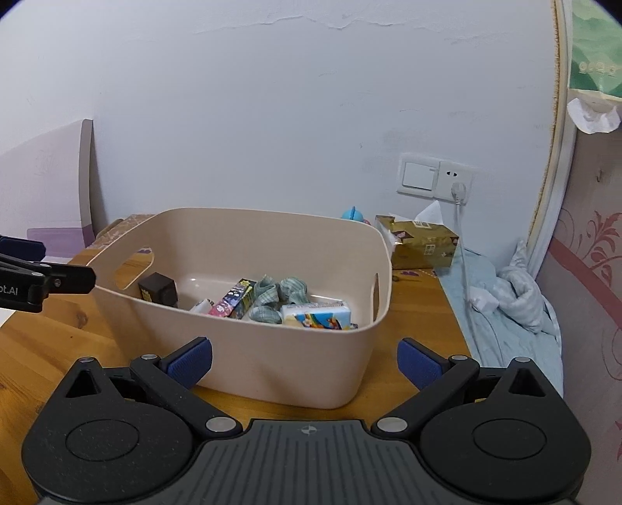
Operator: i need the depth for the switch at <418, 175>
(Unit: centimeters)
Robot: 57.4 cm.
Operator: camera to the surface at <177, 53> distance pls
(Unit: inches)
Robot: 18.3 in.
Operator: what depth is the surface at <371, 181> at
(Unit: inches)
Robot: 23.6 in.
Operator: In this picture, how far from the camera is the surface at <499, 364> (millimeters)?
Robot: 375 mm.
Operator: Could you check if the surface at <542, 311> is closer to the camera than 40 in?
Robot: Yes.
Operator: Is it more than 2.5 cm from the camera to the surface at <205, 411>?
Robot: Yes.
